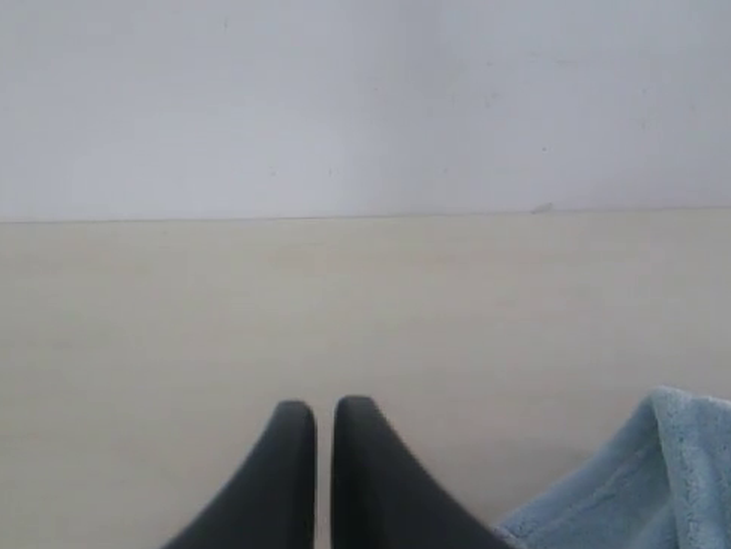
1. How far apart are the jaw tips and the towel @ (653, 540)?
The towel @ (653, 540) is 12.1 in away.
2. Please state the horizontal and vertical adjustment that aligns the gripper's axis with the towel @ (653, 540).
You'd move 6.3 in to the right and 6.7 in down.
